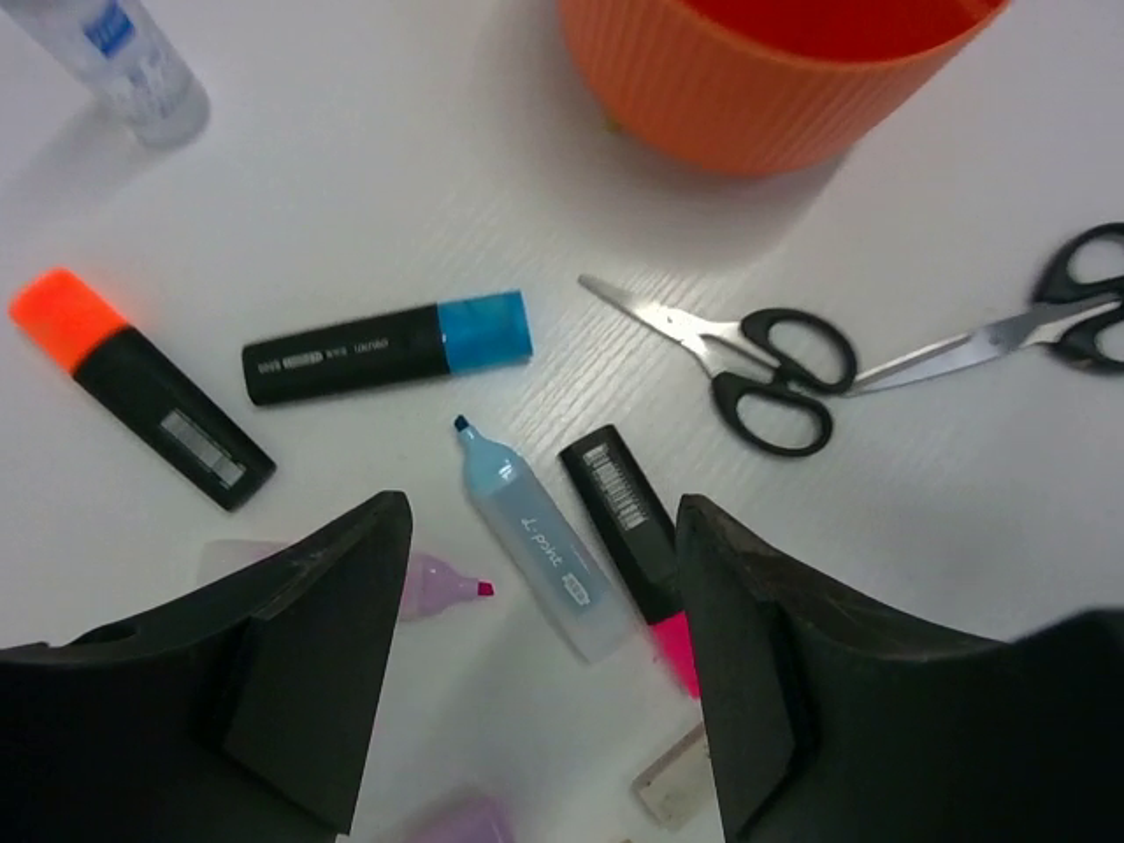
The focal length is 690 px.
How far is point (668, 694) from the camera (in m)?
0.262
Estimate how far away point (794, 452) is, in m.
0.271
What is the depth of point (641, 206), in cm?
27.7
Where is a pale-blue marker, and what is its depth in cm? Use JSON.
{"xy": [571, 587], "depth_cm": 25.5}
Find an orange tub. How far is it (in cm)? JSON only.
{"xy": [734, 86], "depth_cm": 20.3}
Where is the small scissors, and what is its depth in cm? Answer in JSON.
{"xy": [747, 338], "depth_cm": 27.4}
